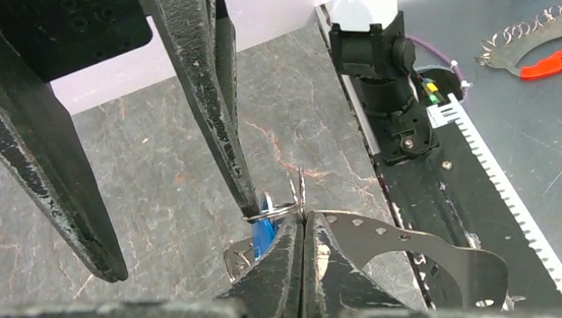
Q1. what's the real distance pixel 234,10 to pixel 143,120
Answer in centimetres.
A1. 24.7 centimetres

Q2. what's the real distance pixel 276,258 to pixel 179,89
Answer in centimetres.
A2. 72.1 centimetres

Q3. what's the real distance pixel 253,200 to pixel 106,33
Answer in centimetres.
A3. 7.9 centimetres

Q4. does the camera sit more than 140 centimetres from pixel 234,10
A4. No

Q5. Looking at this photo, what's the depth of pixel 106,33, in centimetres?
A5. 15.1 centimetres

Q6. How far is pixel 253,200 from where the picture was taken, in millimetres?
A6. 125 millimetres

